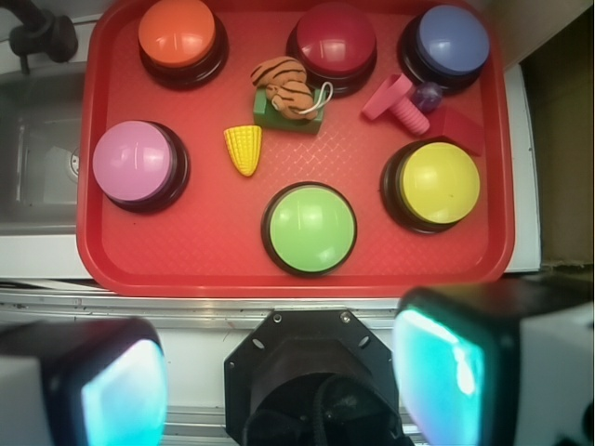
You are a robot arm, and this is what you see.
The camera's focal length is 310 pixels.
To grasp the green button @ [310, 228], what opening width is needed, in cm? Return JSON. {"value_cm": 8.1}
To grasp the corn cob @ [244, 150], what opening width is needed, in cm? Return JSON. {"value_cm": 2.8}
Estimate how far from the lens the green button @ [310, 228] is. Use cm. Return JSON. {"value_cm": 25.4}
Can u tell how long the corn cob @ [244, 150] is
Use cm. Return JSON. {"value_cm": 4.2}
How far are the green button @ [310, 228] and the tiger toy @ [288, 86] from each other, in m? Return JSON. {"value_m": 0.115}
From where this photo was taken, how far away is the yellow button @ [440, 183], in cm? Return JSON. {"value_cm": 25.4}
